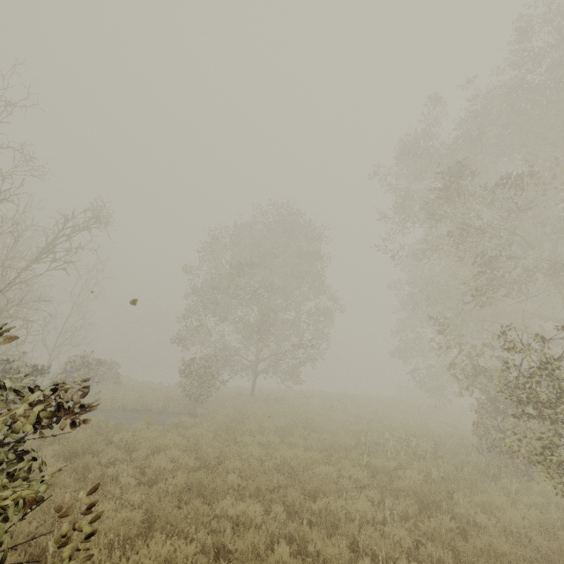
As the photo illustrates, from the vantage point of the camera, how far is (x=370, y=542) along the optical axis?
454cm

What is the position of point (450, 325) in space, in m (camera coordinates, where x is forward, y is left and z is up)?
(10.92, -6.54, -1.69)

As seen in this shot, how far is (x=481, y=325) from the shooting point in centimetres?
1472

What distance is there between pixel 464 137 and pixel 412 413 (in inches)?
691

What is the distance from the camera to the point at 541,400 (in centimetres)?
486

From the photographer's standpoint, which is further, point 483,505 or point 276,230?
point 276,230

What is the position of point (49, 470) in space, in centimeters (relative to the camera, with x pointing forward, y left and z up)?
(612, 504, -408)

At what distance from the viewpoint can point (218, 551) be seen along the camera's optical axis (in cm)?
449

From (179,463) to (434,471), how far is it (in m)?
6.72

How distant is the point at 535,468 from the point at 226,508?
9392 mm

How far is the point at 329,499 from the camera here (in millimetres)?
5465

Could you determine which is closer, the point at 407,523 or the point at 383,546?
the point at 383,546

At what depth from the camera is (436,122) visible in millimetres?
15289

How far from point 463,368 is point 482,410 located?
1.40 meters

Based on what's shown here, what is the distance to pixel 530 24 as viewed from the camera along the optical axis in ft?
36.3

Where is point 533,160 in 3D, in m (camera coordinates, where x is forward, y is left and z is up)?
(12.33, -11.00, 5.30)

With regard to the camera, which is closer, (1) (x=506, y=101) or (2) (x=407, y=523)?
(2) (x=407, y=523)

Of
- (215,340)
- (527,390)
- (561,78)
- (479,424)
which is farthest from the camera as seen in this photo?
(215,340)

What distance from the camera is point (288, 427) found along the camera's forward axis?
11.3m

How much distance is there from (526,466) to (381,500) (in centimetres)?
522

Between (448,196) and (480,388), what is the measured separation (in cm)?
703

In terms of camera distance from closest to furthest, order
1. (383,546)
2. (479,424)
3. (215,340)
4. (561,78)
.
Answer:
(383,546) → (479,424) → (561,78) → (215,340)

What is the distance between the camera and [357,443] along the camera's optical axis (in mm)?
10812
